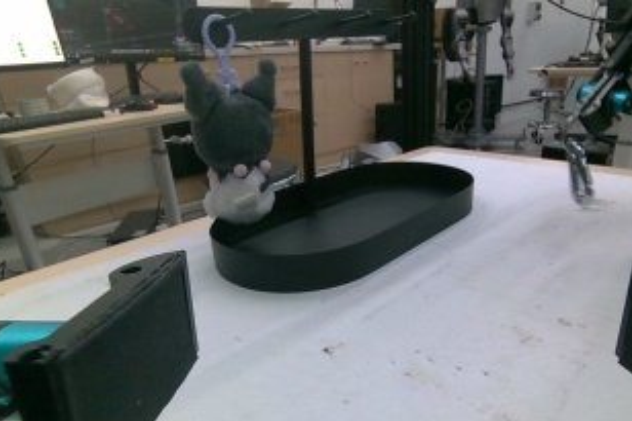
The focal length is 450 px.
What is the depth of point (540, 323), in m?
0.273
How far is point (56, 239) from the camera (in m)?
2.219
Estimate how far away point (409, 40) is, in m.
2.007
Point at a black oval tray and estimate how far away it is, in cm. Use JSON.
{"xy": [343, 222], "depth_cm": 44.8}
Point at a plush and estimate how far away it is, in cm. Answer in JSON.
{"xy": [232, 113], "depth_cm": 33.3}
